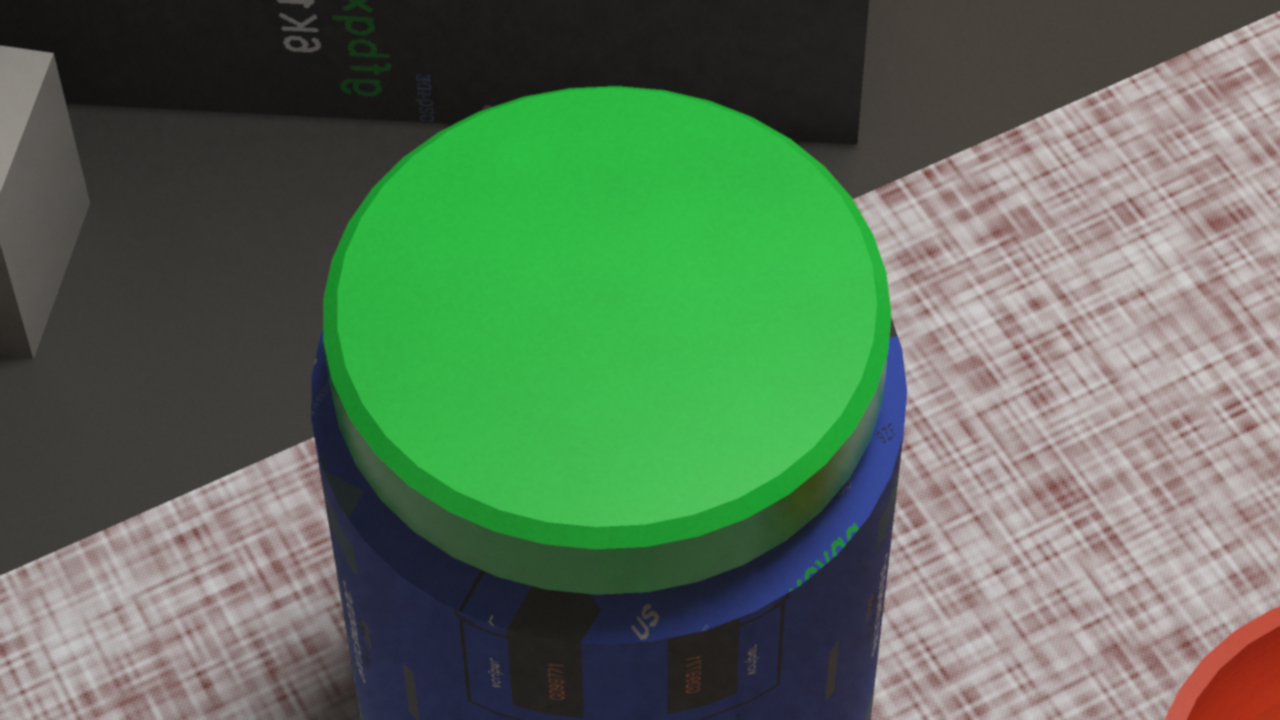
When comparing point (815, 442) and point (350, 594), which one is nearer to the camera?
point (815, 442)

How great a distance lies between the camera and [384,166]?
0.569 m

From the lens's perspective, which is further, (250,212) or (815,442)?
(250,212)

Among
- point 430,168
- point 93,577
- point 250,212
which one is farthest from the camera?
point 250,212

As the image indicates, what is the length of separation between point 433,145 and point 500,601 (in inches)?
2.51

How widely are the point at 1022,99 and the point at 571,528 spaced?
21.6cm

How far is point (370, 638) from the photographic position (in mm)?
436

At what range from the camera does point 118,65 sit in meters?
0.567

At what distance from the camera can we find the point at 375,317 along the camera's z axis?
40.6cm

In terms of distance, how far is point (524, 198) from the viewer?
41.7 cm

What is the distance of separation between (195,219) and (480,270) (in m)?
0.164

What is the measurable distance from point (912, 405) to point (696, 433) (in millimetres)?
147

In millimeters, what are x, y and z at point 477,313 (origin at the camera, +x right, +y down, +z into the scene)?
(-21, -6, 406)

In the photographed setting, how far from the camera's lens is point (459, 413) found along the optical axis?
0.397 m

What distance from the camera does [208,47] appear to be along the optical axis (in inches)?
22.08

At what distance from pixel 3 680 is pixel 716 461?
165 millimetres

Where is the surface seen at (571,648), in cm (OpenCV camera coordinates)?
(-0.9, 3.7, 40.3)

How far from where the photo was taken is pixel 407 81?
22.23 inches

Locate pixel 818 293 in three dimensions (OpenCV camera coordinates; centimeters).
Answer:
(2.3, -0.9, 40.8)

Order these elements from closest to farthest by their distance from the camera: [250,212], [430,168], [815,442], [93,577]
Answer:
1. [815,442]
2. [430,168]
3. [93,577]
4. [250,212]

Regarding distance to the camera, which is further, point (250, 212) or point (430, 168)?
point (250, 212)

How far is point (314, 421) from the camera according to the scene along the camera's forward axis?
0.420 m
